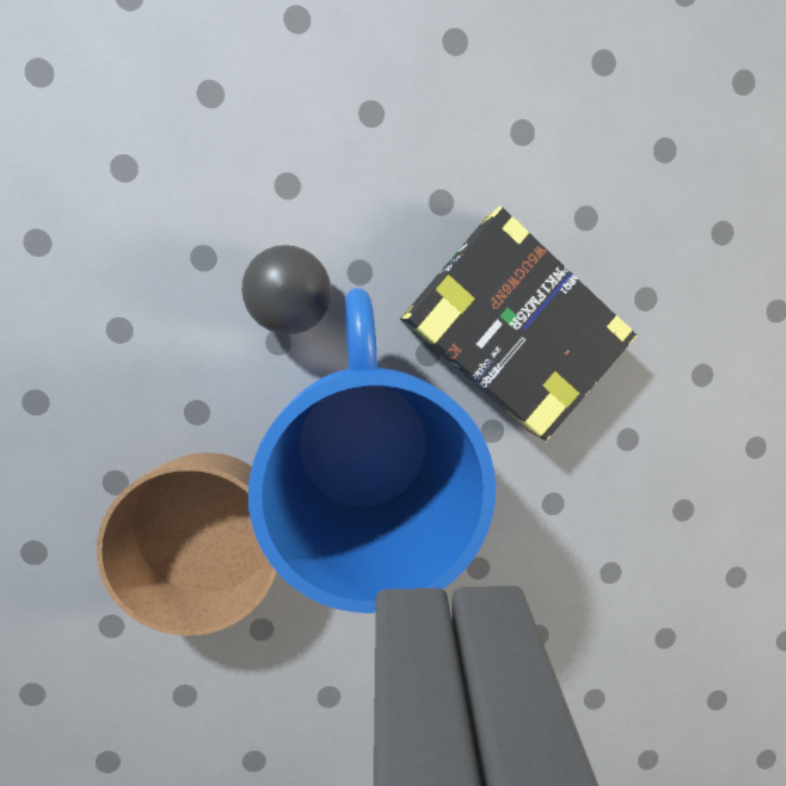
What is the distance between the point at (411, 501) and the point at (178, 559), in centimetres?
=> 12.0
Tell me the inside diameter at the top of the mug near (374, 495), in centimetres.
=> 7.9
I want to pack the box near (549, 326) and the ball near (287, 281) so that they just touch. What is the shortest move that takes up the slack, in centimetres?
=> 3.5
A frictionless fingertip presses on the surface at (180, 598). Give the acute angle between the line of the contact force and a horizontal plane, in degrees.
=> 5
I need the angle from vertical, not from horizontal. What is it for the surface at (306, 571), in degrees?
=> 1
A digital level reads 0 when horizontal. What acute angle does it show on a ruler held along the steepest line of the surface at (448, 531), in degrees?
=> 88
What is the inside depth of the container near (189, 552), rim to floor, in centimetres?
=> 3.3
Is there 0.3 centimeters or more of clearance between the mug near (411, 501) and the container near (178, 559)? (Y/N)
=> Y
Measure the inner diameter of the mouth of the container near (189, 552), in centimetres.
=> 7.3
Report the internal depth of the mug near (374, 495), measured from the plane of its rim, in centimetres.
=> 8.4
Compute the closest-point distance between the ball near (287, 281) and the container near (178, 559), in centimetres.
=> 6.4
